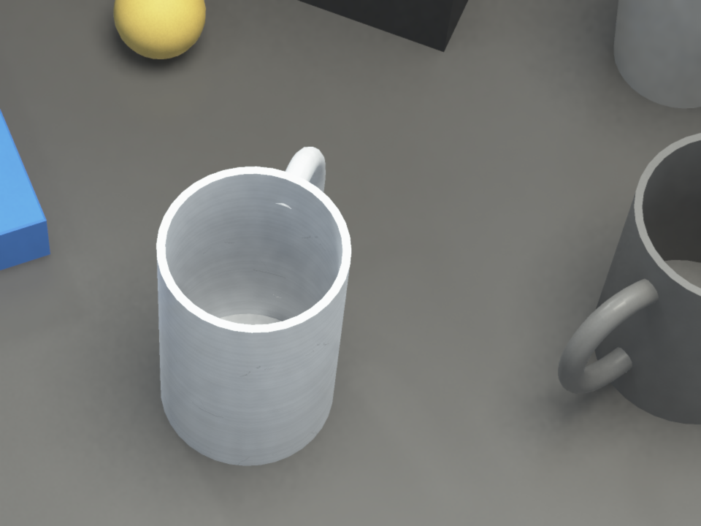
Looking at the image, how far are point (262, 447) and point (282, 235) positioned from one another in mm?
82

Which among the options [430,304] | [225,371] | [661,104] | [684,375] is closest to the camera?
[225,371]

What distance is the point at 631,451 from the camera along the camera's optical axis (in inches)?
31.89

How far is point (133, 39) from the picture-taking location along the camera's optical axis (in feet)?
2.856

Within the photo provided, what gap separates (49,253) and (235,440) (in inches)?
4.83

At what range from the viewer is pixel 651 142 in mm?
888

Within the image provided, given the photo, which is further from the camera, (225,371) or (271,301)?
(271,301)

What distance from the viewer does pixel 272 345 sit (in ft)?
2.343

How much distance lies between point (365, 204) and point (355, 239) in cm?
1.8

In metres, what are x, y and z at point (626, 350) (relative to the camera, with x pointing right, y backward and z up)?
(0.108, -0.799, -0.034)

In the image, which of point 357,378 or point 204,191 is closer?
point 204,191

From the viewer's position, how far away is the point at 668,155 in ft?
2.529

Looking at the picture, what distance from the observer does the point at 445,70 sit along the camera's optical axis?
90.1cm

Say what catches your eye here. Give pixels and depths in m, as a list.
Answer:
- mug (650,297): 0.754 m

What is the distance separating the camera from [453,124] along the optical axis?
0.886 meters

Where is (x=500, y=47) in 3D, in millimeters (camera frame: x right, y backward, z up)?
(67, -910, 96)

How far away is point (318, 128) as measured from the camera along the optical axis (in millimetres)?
880

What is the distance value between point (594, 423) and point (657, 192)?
0.096 meters
